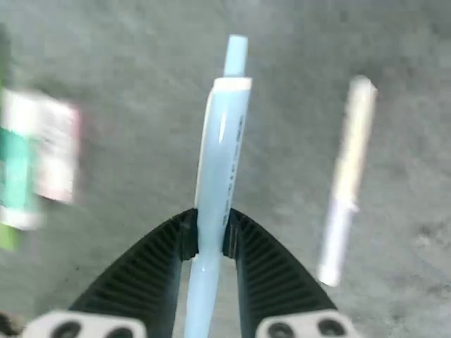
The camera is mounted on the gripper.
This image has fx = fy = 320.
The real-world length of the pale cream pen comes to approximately 14.9 centimetres.
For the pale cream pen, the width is 1.8 centimetres.
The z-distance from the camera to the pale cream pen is 20.8 centimetres.
